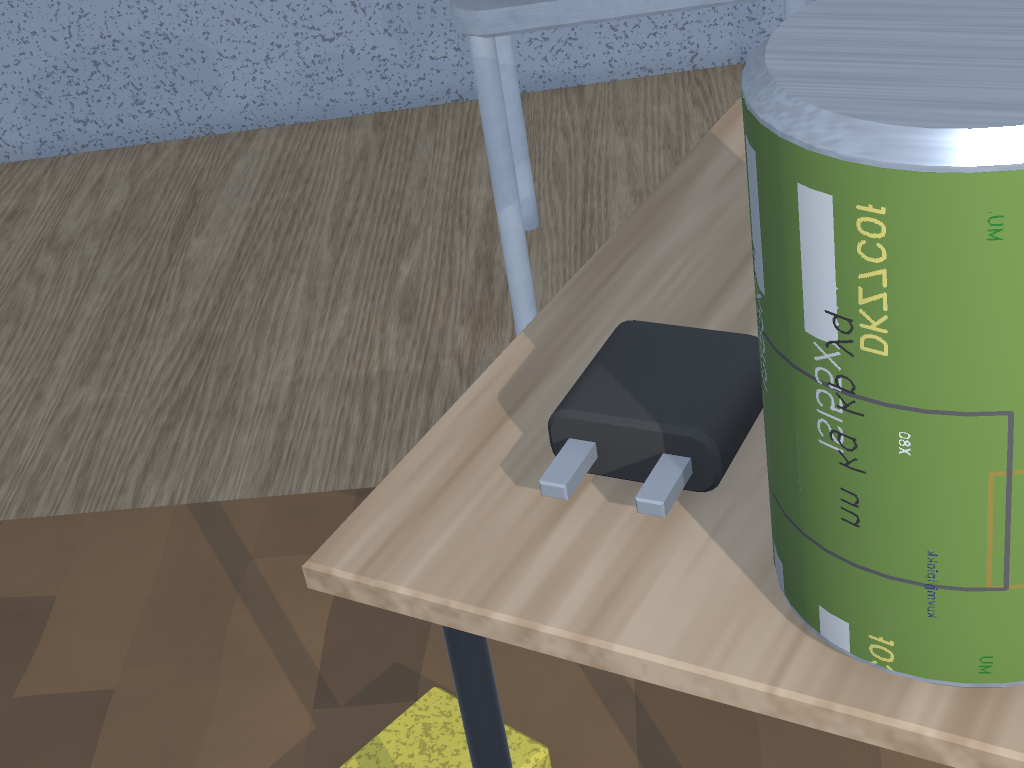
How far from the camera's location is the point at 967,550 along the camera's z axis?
274 millimetres

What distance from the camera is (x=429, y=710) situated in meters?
0.60

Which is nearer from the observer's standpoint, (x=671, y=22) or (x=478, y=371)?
(x=478, y=371)

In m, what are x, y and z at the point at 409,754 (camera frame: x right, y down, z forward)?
(-0.036, 0.131, 0.584)

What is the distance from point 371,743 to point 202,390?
1.50 m

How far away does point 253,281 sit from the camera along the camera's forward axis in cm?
226.4

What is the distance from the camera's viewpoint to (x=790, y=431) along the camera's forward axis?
0.29 metres

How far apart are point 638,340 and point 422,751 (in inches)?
10.15

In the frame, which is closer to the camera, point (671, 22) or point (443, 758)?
point (443, 758)

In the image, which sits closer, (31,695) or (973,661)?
(973,661)

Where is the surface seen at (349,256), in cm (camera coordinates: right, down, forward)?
(-22.5, -17.7, 228.5)

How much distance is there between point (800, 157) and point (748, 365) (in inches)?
4.60

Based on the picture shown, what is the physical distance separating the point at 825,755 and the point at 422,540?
0.30 metres

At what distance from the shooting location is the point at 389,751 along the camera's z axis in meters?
0.59

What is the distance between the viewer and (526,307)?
1903 millimetres

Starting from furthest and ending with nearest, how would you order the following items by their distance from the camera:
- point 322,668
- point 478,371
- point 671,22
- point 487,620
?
point 671,22 → point 478,371 → point 322,668 → point 487,620

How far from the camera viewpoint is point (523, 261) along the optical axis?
1.87m

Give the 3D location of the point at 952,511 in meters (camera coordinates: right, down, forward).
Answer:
(0.072, 0.021, 0.270)

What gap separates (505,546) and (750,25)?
237.5 centimetres

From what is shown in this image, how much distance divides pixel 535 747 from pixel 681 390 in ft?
0.84

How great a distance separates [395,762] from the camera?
58.2cm

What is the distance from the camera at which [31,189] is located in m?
2.63

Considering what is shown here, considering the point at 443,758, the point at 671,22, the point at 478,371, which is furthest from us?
the point at 671,22
